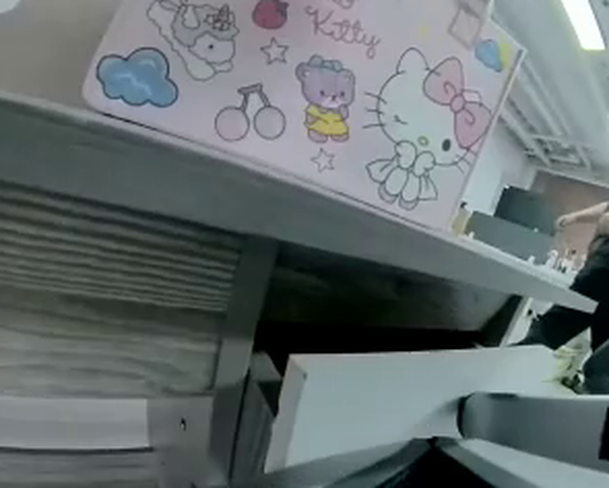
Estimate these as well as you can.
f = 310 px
Looking at point <459, 288> and point <422, 216>, what sits nearer the lens is point <459, 288>.
Measured point to point, point <535, 34> and point <232, 247> are 3.625 m apart.
Measured from the camera, point <337, 85> is 0.259 m away.
